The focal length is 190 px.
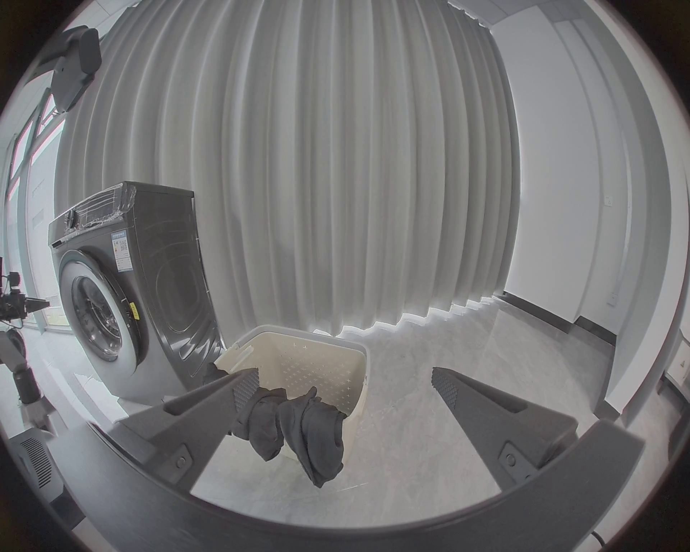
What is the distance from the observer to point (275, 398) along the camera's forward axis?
34.9 cm

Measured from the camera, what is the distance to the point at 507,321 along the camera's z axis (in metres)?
1.138

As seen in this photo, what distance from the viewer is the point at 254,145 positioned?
67.8 centimetres

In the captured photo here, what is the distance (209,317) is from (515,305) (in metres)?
2.279

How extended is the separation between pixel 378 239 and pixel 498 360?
0.943 metres

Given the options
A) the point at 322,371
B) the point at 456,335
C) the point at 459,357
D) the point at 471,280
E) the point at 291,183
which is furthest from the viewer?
the point at 471,280

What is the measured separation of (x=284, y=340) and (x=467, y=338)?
1064 millimetres

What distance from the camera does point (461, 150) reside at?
916mm

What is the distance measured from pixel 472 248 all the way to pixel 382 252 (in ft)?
2.349

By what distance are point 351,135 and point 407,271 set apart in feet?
2.572

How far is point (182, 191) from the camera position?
543 mm

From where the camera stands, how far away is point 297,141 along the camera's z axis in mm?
688

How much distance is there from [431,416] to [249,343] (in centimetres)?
70.4

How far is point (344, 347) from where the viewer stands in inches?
20.33

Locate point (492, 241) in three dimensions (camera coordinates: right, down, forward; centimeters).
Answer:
(113.8, -26.9, 120.9)

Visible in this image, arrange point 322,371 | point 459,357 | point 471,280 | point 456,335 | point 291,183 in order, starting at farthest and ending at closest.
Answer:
point 471,280 > point 456,335 > point 459,357 > point 291,183 > point 322,371

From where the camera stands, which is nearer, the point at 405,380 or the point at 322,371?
the point at 322,371

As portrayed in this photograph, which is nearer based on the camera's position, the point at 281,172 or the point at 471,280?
the point at 281,172

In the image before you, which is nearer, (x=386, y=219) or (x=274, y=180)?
(x=274, y=180)

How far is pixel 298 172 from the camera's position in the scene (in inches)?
29.18

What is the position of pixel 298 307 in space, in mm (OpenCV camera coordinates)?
(-241, 163, 946)

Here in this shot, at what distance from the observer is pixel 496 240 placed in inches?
49.32

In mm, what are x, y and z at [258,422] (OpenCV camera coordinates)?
(-177, 297, 298)
